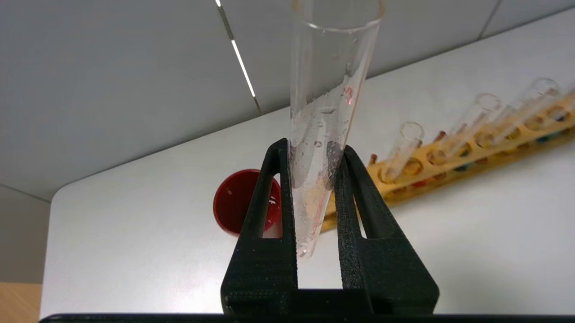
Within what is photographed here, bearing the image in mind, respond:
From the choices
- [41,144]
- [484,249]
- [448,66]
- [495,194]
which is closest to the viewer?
[484,249]

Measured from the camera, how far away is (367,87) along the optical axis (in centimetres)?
48.5

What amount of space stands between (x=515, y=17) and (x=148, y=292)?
709 millimetres

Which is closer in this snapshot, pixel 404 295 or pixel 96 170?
pixel 404 295

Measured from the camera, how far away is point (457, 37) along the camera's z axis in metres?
0.475

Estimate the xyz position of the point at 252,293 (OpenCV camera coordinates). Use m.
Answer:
(-0.008, 0.032, 0.068)

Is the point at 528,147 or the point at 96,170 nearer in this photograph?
the point at 528,147

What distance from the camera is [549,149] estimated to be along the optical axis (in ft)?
1.295

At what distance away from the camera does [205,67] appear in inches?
15.17

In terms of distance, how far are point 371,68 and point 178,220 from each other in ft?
1.290

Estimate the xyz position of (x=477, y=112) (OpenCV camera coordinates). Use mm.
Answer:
(291, -70, 433)

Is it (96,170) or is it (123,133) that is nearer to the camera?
(123,133)

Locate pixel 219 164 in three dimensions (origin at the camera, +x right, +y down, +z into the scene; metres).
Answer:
(-0.104, 0.008, 0.465)

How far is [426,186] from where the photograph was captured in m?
0.387

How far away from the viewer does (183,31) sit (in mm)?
335

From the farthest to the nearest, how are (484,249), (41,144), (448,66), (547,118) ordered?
(448,66) > (41,144) > (484,249) > (547,118)

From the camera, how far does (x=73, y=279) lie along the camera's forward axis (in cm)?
41.9

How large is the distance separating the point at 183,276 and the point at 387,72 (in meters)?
0.457

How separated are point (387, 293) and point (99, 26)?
0.364m

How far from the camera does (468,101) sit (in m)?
0.445

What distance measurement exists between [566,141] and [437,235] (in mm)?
228

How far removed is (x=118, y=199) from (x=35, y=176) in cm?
13.9

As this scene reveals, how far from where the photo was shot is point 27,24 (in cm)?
28.1
